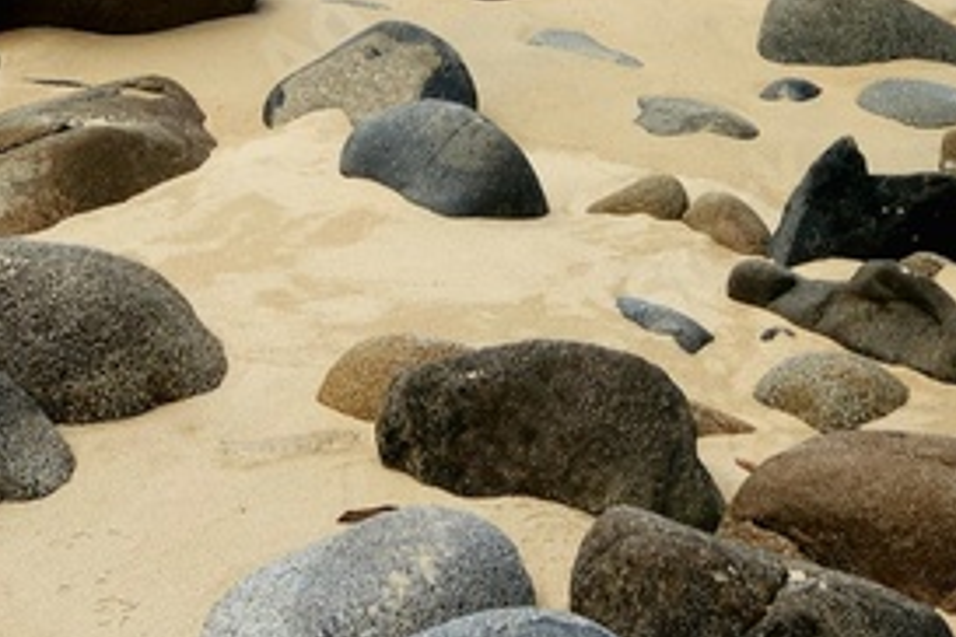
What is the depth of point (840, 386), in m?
4.020
